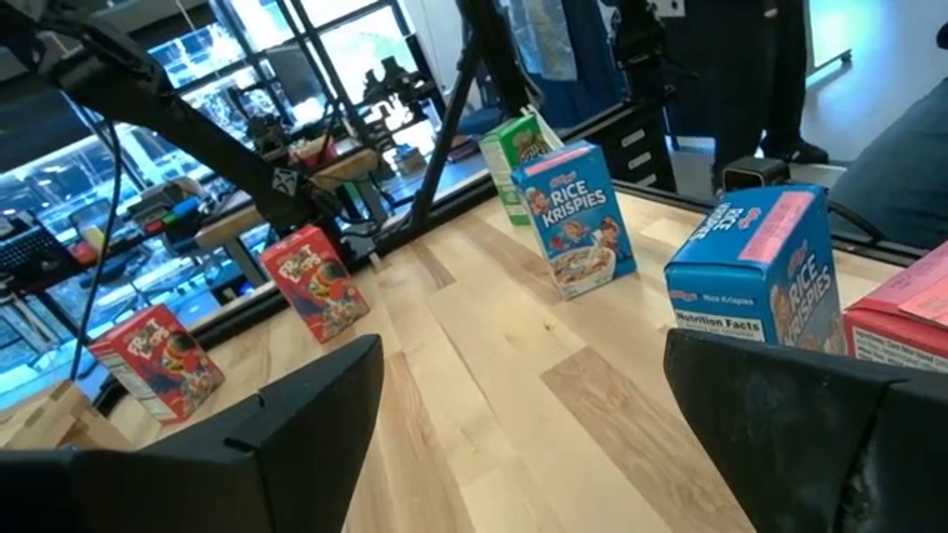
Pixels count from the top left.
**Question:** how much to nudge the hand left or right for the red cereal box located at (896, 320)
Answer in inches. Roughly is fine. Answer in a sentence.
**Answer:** The left/right displacement of the red cereal box located at (896, 320) relative to the tool tip is 4 inches right.

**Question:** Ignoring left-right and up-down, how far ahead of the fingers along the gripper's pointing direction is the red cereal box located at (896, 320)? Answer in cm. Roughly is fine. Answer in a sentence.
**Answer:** Moving straight along its axis, the tool tip reaches the level of the red cereal box located at (896, 320) after 3 centimetres.

